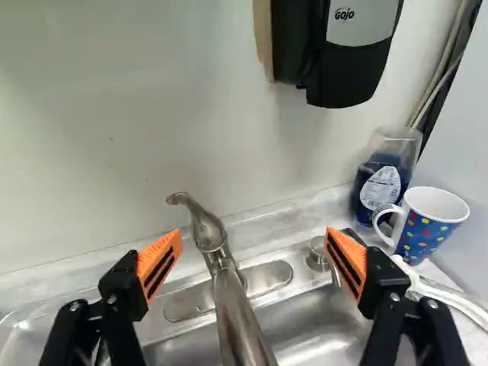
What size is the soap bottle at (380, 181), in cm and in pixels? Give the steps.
Actual size: about 21.6 cm
Endpoints: (365, 225), (401, 127)
Apparent size = sqrt((401 - 365)^2 + (225 - 127)^2) = 104 px
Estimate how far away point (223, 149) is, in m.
0.312
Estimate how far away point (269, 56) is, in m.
0.251
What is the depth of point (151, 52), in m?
0.216
